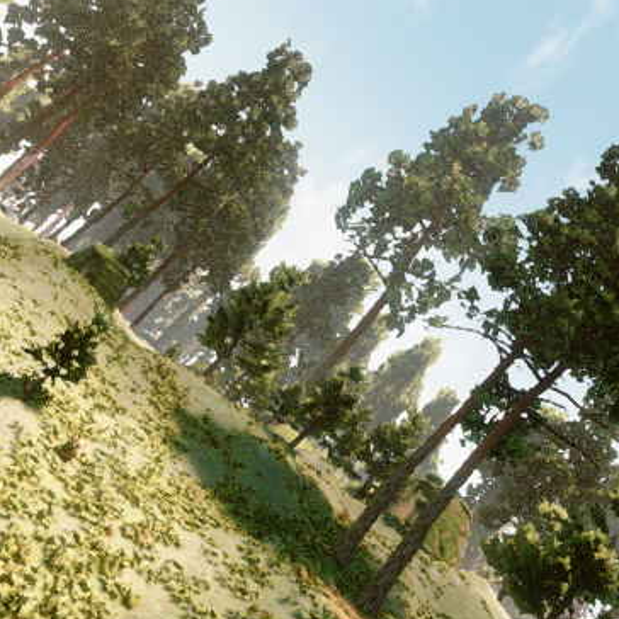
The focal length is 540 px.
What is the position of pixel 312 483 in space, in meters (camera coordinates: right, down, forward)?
(-0.11, 8.83, 28.96)

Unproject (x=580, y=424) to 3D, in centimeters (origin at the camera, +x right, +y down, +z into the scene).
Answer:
(2685, 1125, 6025)

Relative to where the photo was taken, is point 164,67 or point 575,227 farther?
point 164,67

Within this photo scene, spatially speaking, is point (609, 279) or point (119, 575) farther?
point (609, 279)

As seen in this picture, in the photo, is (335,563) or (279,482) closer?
(335,563)

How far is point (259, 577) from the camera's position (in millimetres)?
16684

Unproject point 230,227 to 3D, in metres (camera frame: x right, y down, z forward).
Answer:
(-9.17, -9.44, 59.73)

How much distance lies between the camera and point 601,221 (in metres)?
25.3

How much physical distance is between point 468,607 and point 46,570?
83.7ft

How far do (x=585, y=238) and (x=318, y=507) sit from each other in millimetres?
17035

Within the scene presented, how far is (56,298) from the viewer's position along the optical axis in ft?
87.1

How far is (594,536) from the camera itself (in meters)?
19.9

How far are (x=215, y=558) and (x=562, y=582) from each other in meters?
11.6

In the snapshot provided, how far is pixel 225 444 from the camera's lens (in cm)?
2518

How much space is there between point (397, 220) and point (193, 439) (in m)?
53.8

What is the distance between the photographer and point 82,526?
1393cm

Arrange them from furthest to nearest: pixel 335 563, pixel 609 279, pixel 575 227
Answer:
pixel 575 227 > pixel 609 279 > pixel 335 563

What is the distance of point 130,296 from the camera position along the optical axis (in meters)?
58.0

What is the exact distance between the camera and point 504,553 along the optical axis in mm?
20238

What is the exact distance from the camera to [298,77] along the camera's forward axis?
175 ft

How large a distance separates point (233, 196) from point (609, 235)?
44.3 meters

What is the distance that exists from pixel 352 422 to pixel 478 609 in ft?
47.3

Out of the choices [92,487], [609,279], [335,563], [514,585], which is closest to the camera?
[92,487]
